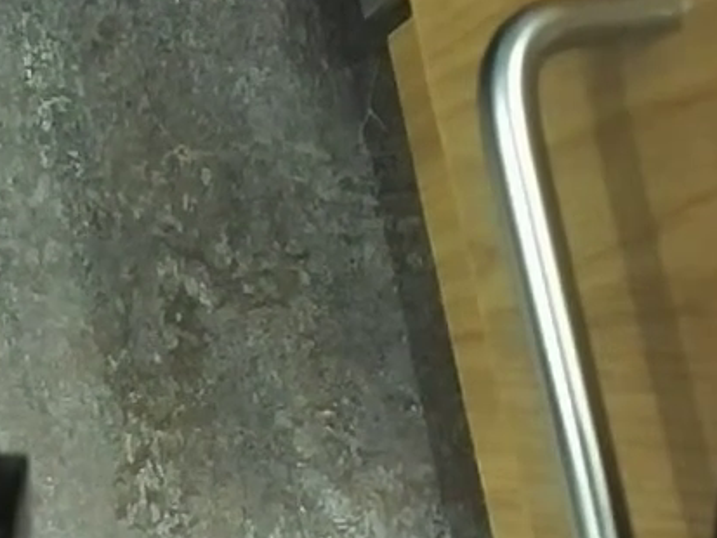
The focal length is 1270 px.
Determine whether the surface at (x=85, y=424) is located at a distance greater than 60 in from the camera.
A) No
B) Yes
A)
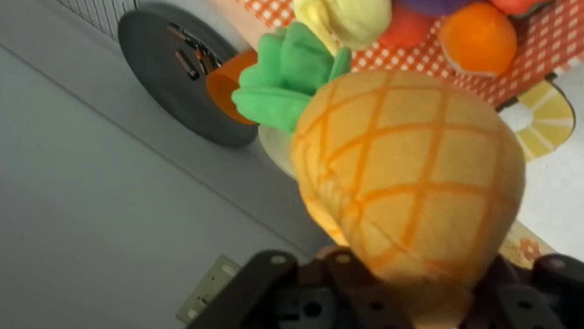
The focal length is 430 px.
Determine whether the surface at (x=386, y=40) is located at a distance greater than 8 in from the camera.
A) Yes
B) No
A)
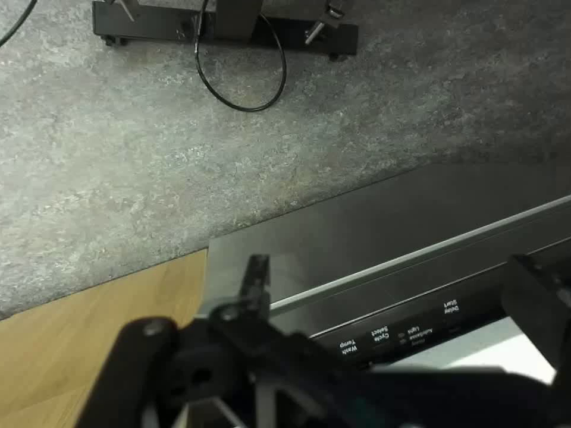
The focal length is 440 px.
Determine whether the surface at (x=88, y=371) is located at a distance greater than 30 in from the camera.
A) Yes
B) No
B)
